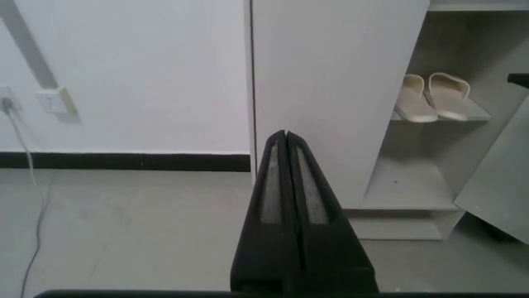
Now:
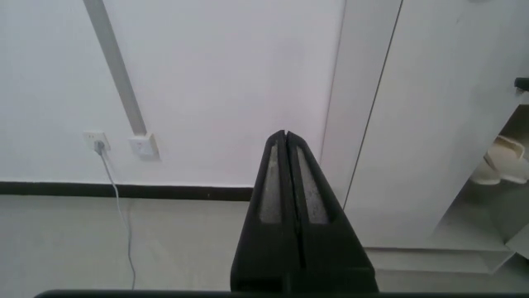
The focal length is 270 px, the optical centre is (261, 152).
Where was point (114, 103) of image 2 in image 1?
[10, 49]
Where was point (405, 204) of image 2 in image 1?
[323, 144]
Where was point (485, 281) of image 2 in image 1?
[440, 250]
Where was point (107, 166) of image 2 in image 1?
[19, 130]
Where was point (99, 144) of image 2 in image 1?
[5, 102]
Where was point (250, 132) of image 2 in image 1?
[170, 84]
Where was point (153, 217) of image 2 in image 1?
[74, 186]
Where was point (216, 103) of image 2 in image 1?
[124, 47]
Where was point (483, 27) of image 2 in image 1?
out of view
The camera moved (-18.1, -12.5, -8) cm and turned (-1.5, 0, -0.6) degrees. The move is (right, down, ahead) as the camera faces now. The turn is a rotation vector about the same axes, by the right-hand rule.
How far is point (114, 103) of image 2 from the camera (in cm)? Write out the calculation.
Same point in image 1: (10, 49)
Lens distortion: small
Without the rotation = (10, 49) rotated by (1.5, 0, 0.6) degrees = (8, 38)
Shift in x = 8 - 114 = -106 px
Pixels from centre = 8 - 261 = -253 px
Depth = (focal length * move right - pixels from centre * move ahead) / shift = (270 * (-18.1) - (-253) * (-8)) / (-106) = (-4887 - 2024) / (-106) = -6911 / (-106) = 65.2 cm
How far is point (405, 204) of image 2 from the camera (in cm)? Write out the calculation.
Same point in image 1: (323, 144)
Lens distortion: small
Without the rotation = (323, 144) rotated by (1.5, 0, 0.6) degrees = (323, 138)
Shift in x = 323 - 405 = -82 px
Pixels from centre = 323 - 261 = 62 px
Depth = (focal length * move right - pixels from centre * move ahead) / shift = (270 * (-18.1) - 62 * (-8)) / (-82) = (-4887 - (-496)) / (-82) = -4391 / (-82) = 53.5 cm
